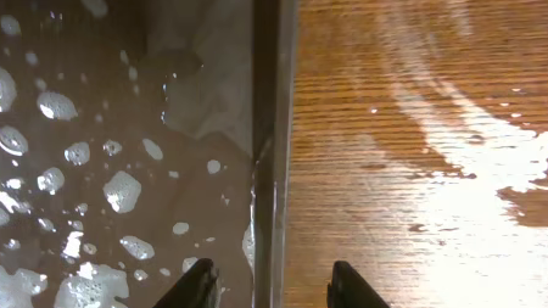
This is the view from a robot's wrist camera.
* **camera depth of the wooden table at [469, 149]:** 5.8 in.
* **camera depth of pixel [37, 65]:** 5.8 in.
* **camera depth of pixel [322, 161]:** 6.1 in.
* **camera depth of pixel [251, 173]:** 6.3 in.
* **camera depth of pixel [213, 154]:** 6.2 in.
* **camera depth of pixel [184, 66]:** 5.6 in.
